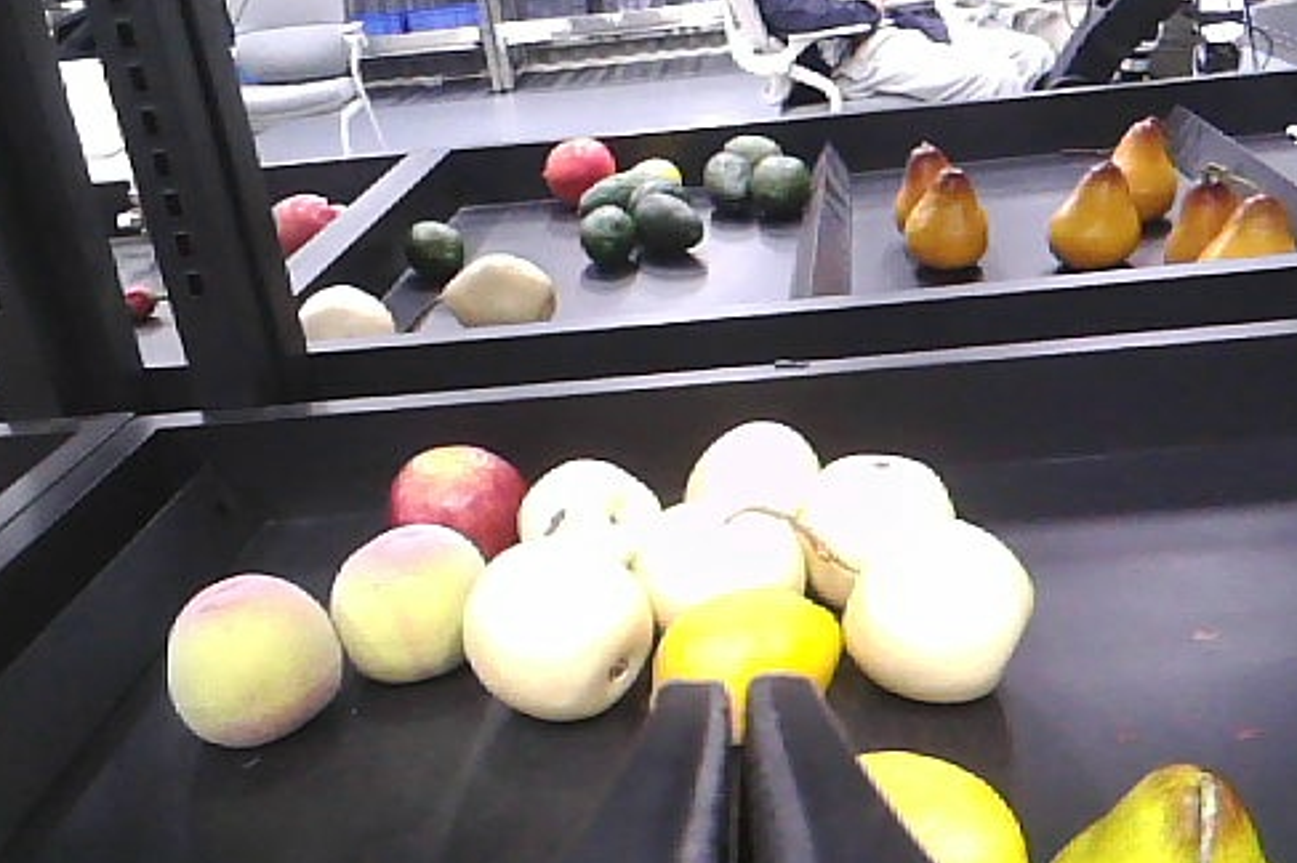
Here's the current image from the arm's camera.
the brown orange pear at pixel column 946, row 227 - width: 0.066 m
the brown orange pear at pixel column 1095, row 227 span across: 0.077 m
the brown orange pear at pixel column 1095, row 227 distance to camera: 1.106 m
